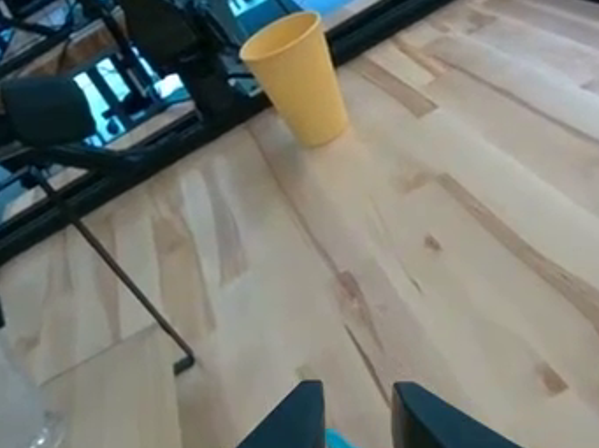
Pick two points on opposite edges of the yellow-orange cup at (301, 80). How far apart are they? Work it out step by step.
Physical size ≈ 6.6 cm
Edge pixels: (272, 101), (330, 61)
Size in pixels = √((330 − 272)² + (101 − 61)²) = 70 px
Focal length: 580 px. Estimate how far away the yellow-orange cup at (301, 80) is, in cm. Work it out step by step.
Distance from the camera = focal length × physical size / size in pixels = 580 × 6.6 / 70 = 54.7 cm
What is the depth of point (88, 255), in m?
0.632
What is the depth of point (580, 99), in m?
0.461
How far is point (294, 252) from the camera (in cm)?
48.2
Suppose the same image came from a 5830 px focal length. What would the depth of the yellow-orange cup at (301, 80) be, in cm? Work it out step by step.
Distance from the camera = focal length × physical size / size in pixels = 5830 × 6.6 / 70 = 549.7 cm
